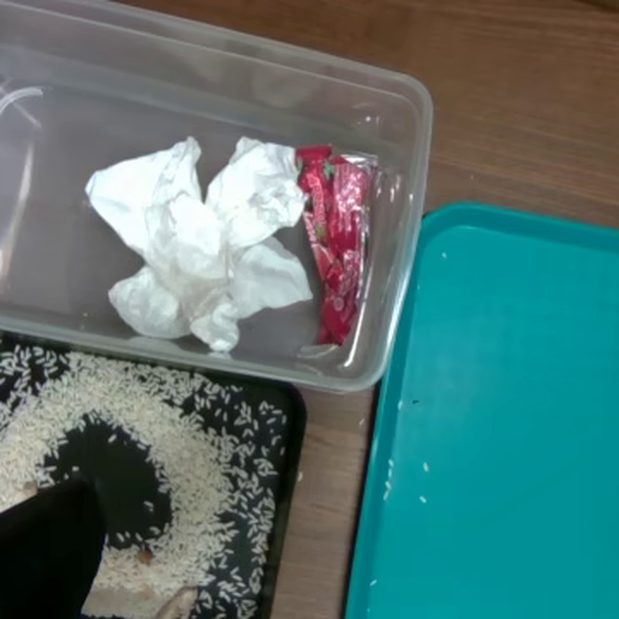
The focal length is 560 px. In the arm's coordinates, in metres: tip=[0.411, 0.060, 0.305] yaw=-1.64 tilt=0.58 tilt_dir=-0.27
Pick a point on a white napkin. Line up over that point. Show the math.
White napkin: pixel (220, 272)
Spot straight below the gripper: (314, 408)
Gap right in the image ≈ -0.063 m
Gap up in the image ≈ 0.089 m
Image right, in the arm's axes = (cos(yaw), sin(yaw)) = (cos(-1.64), sin(-1.64)) = (-0.069, -0.998)
Image up, in the arm's axes = (-sin(yaw), cos(yaw)) = (0.998, -0.069)
Move = gap right × image right + gap up × image up = -0.063 × (-0.069, -0.998) + 0.089 × (0.998, -0.069) = (0.093, 0.057) m
Target = tip + move = (0.411, 0.060) + (0.093, 0.057) = (0.504, 0.117) m
Length of the move = √(0.093² + 0.057²) = 0.109 m
Lined up already (within 0.02 m)? 0.109 ≥ 0.02, so no
